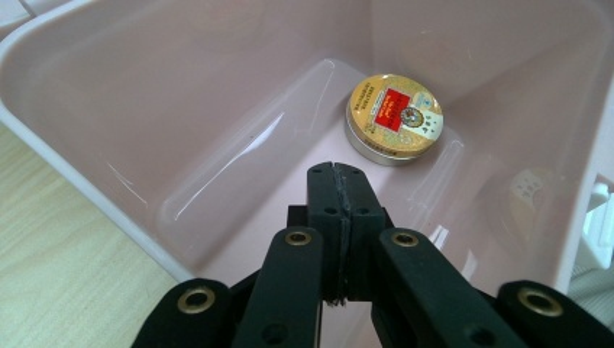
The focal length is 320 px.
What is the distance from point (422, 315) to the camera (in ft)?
0.175

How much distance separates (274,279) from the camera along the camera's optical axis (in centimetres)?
6.1

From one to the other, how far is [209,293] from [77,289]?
0.161 metres

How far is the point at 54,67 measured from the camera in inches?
3.90

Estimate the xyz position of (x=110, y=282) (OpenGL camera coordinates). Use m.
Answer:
(-0.111, -0.061, -0.176)

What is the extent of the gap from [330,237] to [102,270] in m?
0.160

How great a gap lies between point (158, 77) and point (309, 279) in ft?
0.394

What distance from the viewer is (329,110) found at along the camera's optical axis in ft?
0.821

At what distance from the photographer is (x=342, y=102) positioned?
256 mm

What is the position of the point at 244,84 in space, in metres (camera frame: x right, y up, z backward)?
(-0.040, 0.057, -0.199)

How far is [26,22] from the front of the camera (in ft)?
0.317

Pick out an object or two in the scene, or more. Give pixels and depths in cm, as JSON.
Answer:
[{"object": "small round tin", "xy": [394, 118], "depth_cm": 22.0}]

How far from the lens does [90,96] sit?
115 mm

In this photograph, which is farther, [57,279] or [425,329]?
[57,279]

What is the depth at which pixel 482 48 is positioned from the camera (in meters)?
0.196

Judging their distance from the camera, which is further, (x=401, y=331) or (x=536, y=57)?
(x=536, y=57)

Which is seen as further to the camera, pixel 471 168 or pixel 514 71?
pixel 471 168

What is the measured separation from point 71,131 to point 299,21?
0.491 feet
